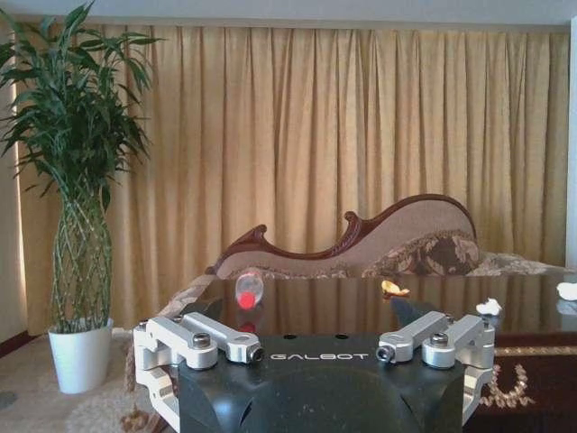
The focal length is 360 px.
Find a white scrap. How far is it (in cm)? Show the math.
Pixel: (489, 308)
Edge pixels: (476, 306), (500, 306)
Span in pixels = 500 − 476 = 24 px
True span ≈ 4.5 cm
Distance = focal length × true span / span in pixels = 360 × 4.5 / 24 = 67.5 cm
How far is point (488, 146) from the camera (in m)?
2.838
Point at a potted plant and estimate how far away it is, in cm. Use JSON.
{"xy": [75, 130], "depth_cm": 187.2}
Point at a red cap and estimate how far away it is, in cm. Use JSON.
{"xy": [247, 298], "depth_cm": 71.2}
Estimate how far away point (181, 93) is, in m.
2.650
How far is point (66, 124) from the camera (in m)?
1.832
